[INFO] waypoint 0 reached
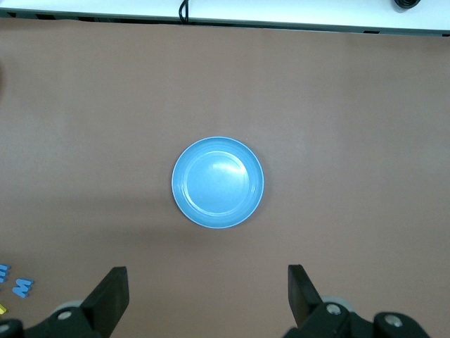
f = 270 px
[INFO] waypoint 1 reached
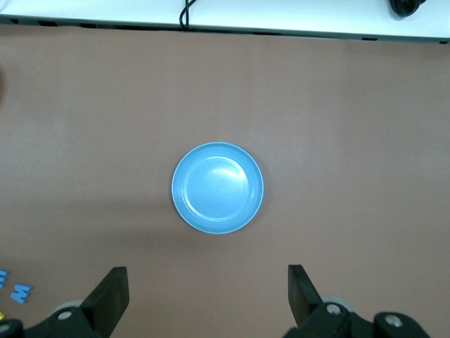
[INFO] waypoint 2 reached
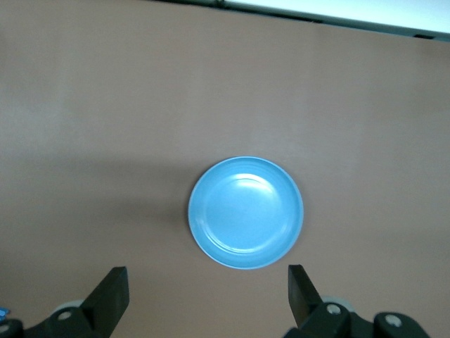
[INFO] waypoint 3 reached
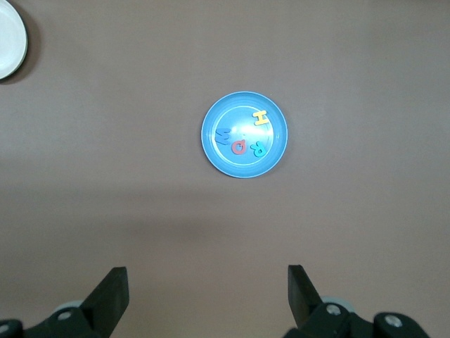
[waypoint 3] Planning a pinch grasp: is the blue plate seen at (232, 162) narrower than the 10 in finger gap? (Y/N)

Y

